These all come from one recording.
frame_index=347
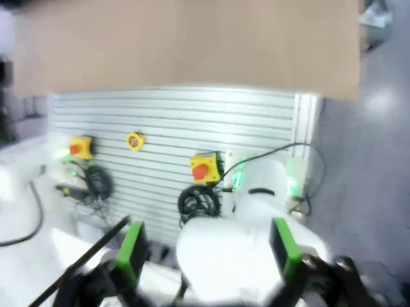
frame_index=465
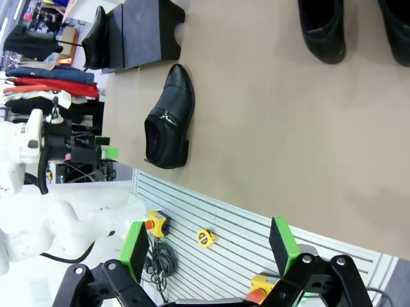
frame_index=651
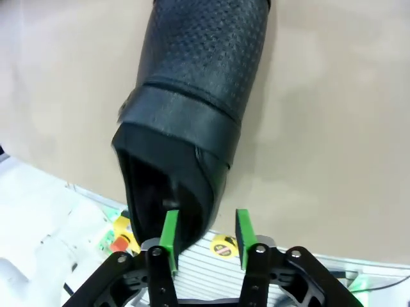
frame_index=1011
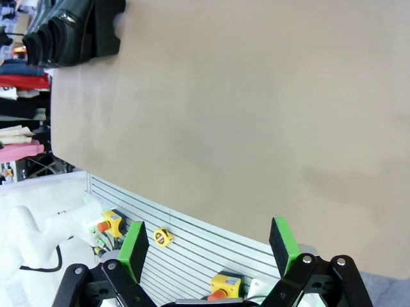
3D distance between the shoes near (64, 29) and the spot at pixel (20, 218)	661 mm
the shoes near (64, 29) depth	438 mm
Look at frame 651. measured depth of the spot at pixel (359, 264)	376 mm
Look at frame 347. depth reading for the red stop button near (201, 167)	640 mm
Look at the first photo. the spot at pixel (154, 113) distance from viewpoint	722 mm
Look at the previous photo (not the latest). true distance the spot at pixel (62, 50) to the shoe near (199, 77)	223 mm
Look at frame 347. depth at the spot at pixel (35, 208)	1549 mm
